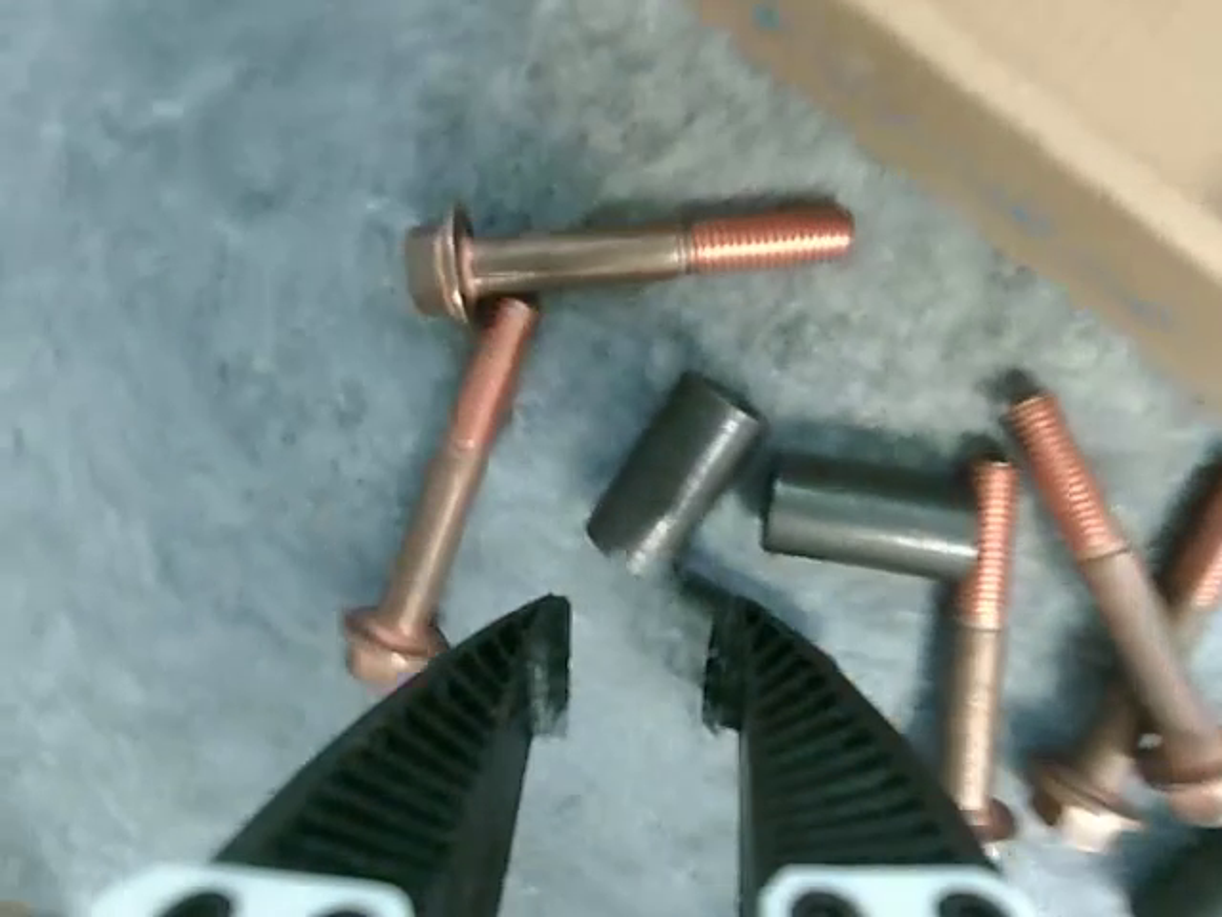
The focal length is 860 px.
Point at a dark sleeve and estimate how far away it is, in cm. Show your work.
Position in the image: (673, 501)
Opposite edges: (622, 553), (728, 394)
Apparent span = sqrt((728 - 622)^2 + (553 - 394)^2) = 191 px
Physical span ≈ 3.2 cm
Depth = focal length * physical span / apparent span = 860 * 3.2 / 191 = 14.4 cm
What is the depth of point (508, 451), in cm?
16.1
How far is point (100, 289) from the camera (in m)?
0.162
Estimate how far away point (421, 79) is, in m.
0.151
